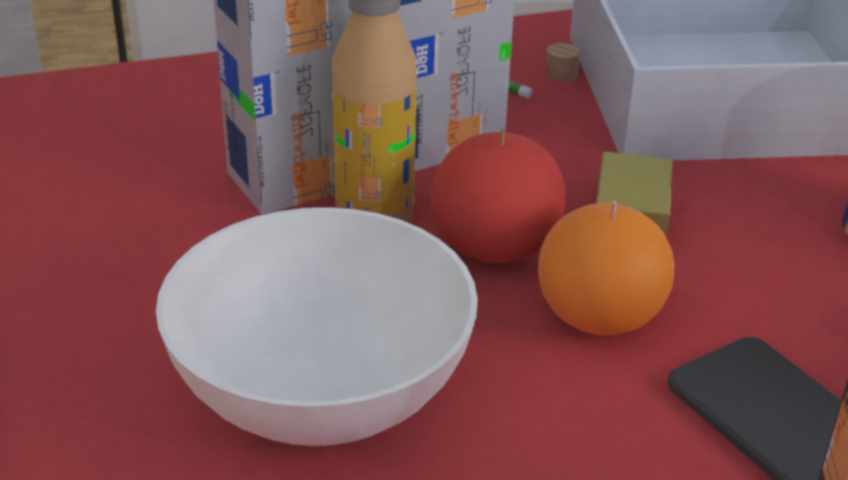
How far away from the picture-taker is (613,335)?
0.702 m

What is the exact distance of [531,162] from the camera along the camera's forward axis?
2.358 ft

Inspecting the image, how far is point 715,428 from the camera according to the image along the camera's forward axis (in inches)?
25.15

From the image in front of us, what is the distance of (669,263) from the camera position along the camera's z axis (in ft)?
2.217

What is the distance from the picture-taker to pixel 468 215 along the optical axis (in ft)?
2.343

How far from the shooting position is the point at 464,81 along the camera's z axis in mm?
820

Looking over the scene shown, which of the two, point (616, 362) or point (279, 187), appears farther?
point (279, 187)

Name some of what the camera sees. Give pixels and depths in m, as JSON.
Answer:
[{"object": "cylinder", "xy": [562, 62], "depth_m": 0.940}]

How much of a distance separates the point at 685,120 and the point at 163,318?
0.404 metres

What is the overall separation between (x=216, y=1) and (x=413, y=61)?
13.0 cm

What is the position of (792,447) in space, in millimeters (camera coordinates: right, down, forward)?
(185, 104, 621)

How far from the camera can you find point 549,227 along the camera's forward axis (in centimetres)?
72.6

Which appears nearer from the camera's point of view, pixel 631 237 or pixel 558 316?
pixel 631 237

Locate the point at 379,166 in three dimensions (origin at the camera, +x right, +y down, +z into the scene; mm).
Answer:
(-27, -45, 748)

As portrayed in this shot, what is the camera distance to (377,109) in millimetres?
725

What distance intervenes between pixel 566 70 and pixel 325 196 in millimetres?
241

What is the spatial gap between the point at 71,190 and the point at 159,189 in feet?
0.188

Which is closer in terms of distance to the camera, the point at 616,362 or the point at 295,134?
the point at 616,362
